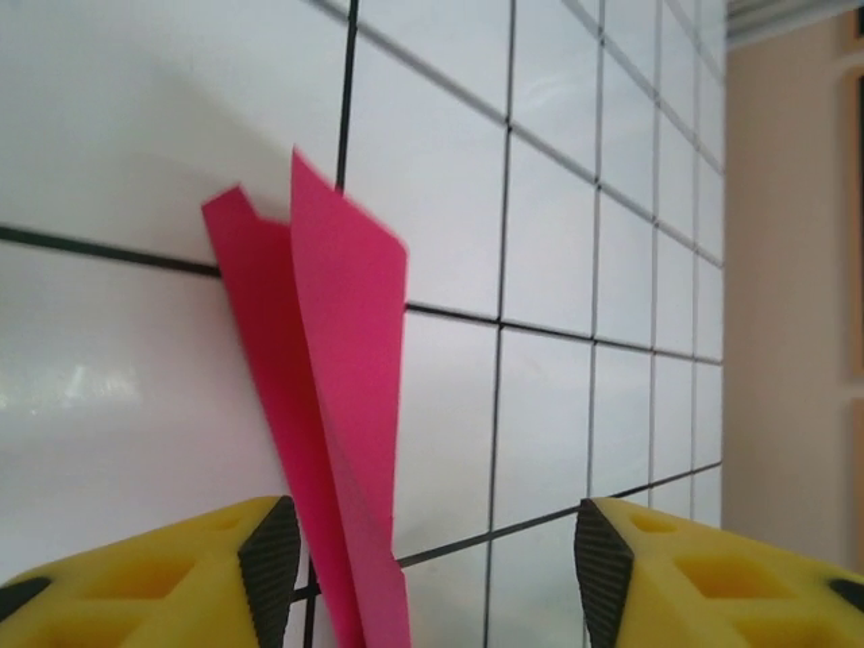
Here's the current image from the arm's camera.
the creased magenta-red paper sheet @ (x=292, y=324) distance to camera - 170 millimeters
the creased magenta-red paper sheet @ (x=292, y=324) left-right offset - left by 46 millimeters
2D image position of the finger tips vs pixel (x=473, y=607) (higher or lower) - higher
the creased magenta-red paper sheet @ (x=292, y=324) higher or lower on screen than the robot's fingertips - higher
